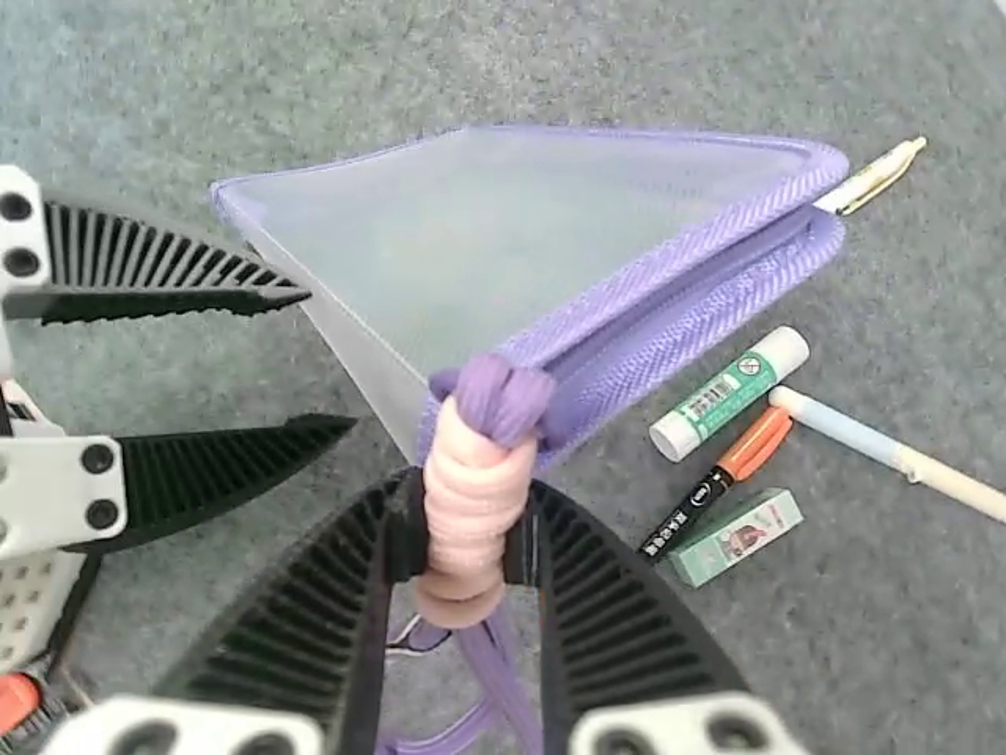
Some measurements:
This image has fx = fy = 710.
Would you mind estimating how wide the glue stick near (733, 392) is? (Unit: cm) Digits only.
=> 2.0
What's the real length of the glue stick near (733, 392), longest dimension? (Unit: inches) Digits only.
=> 3.4
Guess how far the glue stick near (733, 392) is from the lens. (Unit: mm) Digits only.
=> 322
